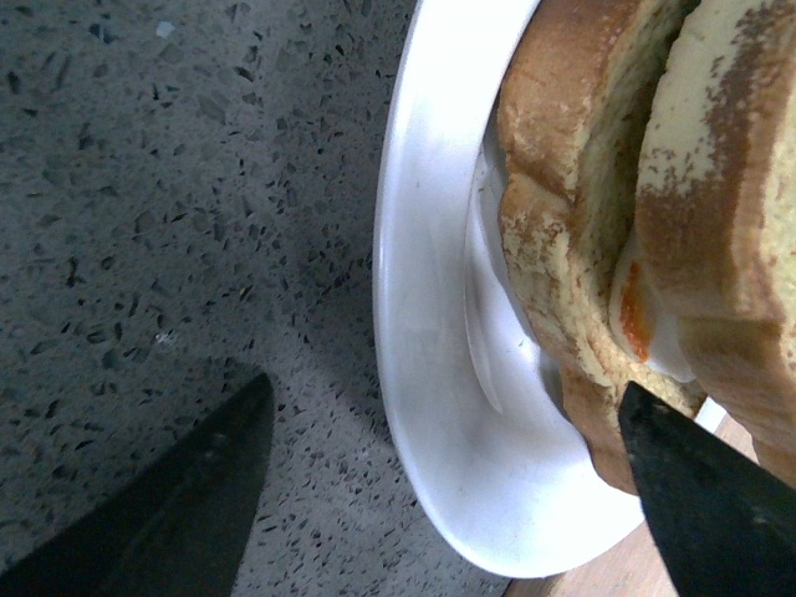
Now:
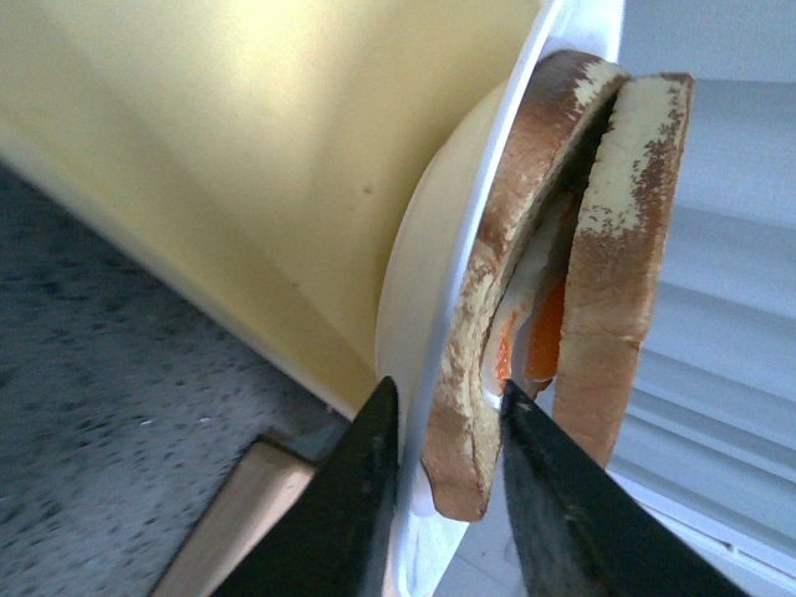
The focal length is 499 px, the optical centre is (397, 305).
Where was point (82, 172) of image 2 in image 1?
out of view
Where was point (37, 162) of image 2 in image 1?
out of view
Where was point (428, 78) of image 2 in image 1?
out of view
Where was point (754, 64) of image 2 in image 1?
out of view
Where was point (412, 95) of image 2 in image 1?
out of view
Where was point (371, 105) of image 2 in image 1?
out of view
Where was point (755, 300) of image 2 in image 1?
out of view
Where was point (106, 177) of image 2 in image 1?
out of view
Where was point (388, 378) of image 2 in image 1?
on the gripper
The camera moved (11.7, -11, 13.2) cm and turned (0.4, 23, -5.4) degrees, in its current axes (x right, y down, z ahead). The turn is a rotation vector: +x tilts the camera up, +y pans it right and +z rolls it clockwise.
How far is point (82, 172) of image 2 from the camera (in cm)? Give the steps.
In image 1: out of view, so can't triangulate
Estimated depth ≈ 6.8 cm
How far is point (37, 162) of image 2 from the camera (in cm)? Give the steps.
In image 1: out of view, so can't triangulate
Estimated depth ≈ 6.3 cm
